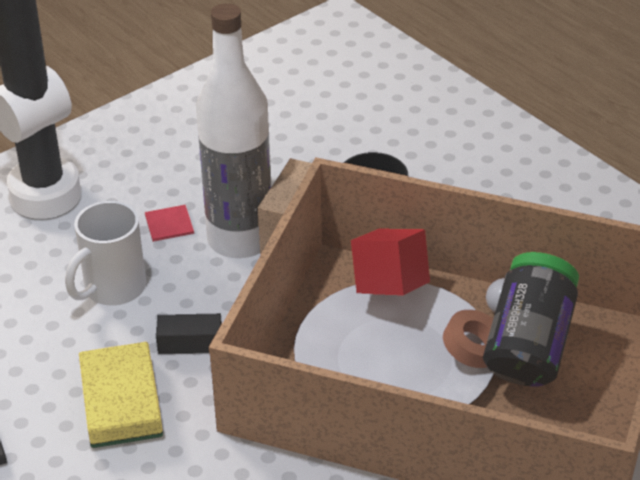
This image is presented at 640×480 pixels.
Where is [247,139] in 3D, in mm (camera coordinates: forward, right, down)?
(1578, -76, -105)

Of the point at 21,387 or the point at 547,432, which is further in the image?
the point at 21,387

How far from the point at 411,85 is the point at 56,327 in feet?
1.916

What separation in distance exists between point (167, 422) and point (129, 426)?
0.160ft

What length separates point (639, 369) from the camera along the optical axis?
1548 millimetres

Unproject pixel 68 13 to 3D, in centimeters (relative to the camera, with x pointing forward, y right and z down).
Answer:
(376.9, -62.8, -56.5)

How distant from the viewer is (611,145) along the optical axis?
3.348m

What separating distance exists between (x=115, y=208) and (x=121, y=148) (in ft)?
0.742

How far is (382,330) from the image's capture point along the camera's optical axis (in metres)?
1.589

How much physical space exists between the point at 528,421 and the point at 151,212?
58.1cm

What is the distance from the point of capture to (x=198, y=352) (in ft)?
5.165

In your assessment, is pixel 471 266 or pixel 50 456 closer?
pixel 50 456

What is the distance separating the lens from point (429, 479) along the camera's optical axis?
143.3 cm

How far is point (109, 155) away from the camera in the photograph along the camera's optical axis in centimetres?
182.5

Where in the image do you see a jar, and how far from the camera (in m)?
(532, 319), 1.460 m

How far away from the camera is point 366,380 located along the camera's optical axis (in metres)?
1.383

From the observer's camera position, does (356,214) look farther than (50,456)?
Yes

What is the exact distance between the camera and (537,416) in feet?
4.928
